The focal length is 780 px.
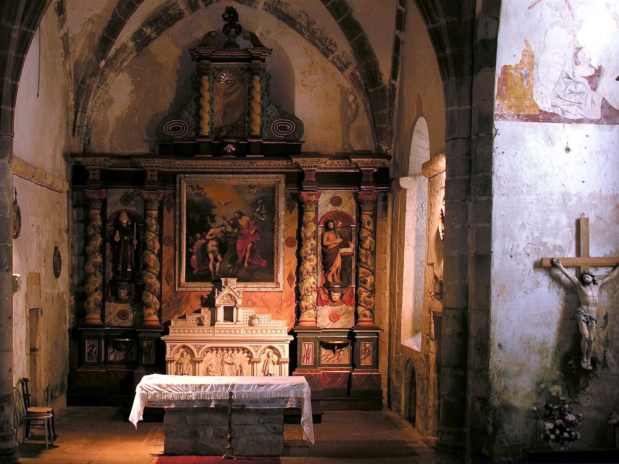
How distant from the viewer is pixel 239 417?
392 inches

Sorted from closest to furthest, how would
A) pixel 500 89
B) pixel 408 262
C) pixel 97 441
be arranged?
1. pixel 500 89
2. pixel 97 441
3. pixel 408 262

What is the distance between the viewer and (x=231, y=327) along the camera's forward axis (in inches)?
510

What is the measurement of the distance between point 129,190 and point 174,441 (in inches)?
203

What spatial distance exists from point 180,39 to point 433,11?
5.89 m

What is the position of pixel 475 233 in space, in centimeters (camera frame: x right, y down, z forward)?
(191, 2, 897)

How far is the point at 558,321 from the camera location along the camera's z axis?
8983mm

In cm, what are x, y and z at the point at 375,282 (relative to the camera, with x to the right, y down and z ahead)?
(116, 88, 1367)

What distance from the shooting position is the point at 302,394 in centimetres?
998

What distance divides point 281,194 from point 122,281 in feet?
10.2

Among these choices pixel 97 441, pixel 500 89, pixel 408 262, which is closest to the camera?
pixel 500 89

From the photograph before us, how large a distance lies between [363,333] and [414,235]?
6.61 feet

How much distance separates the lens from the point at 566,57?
9130 millimetres

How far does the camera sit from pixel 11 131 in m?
9.21

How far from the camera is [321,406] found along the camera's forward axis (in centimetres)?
1264

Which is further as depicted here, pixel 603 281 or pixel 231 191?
pixel 231 191

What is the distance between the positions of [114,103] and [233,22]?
252cm

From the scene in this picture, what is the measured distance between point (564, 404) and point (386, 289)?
510 cm

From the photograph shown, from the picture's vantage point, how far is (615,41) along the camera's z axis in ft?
30.2

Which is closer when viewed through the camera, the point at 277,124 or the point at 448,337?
the point at 448,337

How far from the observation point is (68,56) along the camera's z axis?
13.0 m

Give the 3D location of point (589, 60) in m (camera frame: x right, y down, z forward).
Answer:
(3.30, -2.01, 9.18)
